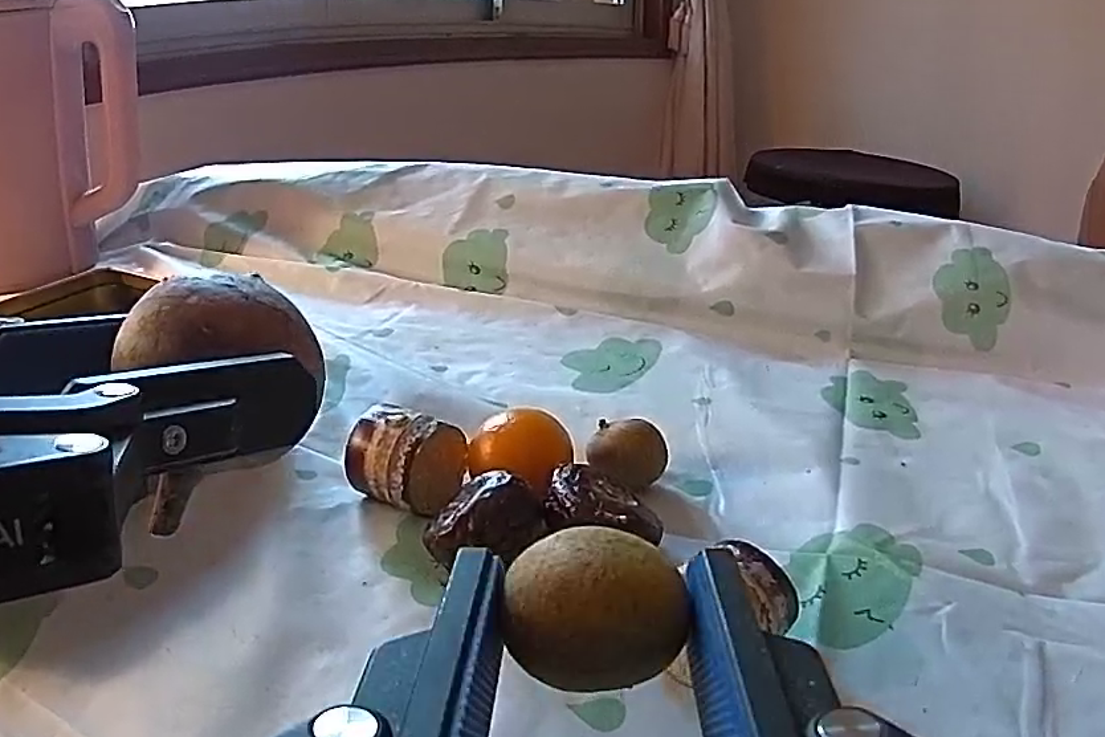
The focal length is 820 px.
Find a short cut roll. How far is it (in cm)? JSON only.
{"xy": [403, 459], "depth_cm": 25.6}
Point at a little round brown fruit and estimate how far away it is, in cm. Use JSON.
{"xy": [626, 446], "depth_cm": 28.1}
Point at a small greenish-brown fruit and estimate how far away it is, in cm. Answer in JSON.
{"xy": [595, 609], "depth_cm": 10.5}
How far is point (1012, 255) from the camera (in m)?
0.412
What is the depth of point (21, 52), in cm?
43.7
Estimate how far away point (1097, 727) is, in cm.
17.1
